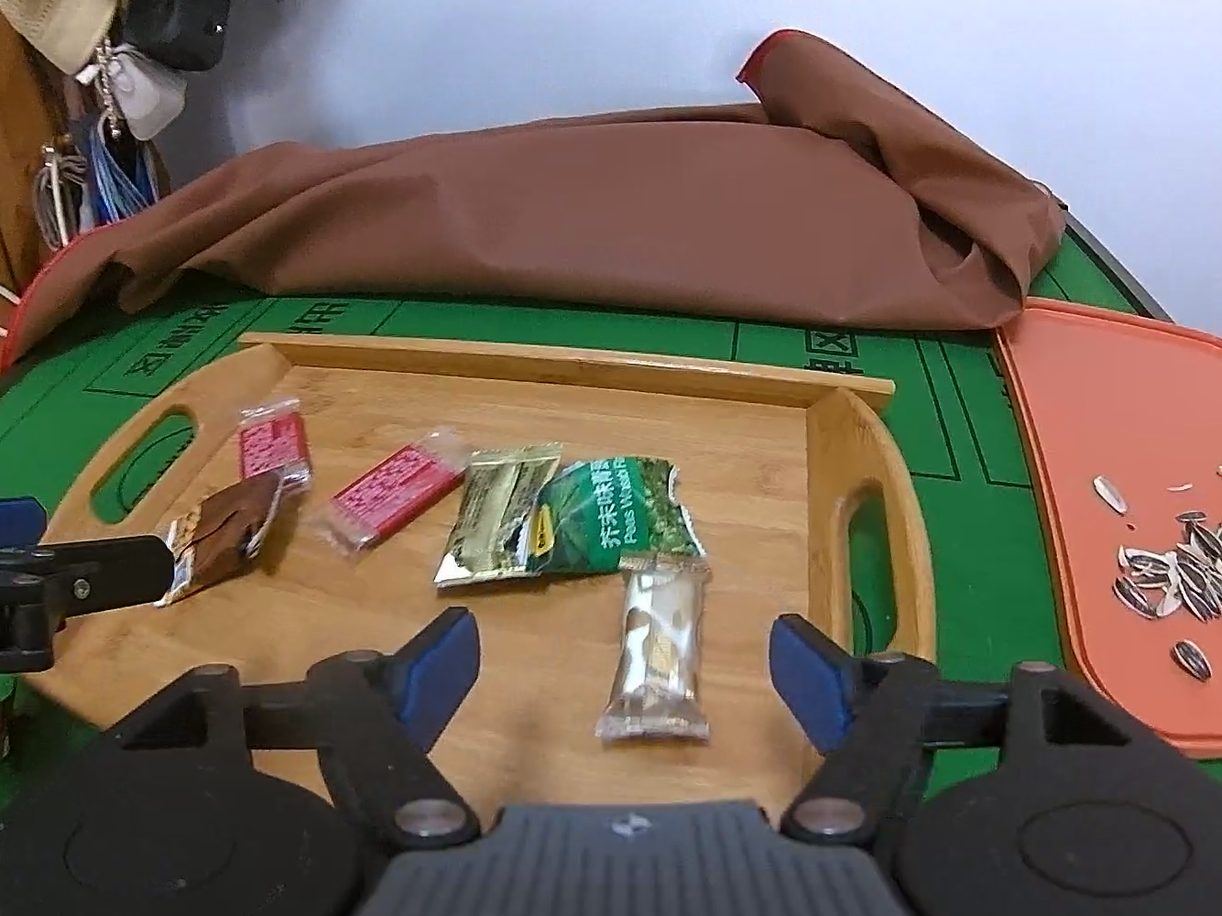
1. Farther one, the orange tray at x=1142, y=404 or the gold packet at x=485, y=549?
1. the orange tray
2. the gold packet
1.
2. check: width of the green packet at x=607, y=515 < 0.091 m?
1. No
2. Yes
2.
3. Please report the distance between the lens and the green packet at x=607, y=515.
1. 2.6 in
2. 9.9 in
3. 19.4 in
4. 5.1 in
2.
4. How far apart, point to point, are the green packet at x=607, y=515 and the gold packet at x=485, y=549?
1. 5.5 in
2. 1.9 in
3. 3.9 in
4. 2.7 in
2.
